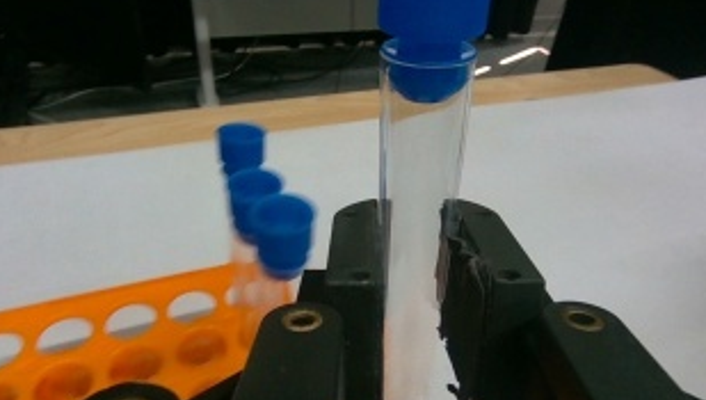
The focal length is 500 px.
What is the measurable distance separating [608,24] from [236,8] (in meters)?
1.117

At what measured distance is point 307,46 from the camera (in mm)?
2284

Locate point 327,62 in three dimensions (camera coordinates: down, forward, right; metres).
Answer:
(-0.587, 2.174, -0.108)

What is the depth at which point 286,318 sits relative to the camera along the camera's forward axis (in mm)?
68

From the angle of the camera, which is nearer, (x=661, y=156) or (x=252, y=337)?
(x=252, y=337)

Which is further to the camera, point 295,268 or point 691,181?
point 691,181

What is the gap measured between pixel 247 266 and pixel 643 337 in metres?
0.221

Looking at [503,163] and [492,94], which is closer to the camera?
[503,163]

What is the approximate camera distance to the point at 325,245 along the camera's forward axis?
0.990 feet

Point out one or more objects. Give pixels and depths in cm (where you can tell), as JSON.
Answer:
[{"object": "orange rack", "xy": [53, 353]}, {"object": "blue cap", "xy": [435, 5], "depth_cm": 6.0}, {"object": "clear test tube", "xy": [426, 236]}]

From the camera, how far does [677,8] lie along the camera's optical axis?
45.54 inches

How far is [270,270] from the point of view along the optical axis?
0.435 ft

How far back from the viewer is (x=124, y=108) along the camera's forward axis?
1.732 m

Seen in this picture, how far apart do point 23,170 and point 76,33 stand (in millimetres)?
1519

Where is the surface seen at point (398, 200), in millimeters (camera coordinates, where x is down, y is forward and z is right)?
(0, 75, 7)

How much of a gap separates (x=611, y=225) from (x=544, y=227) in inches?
2.02

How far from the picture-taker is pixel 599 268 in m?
0.304

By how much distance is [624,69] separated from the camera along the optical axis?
0.661 metres
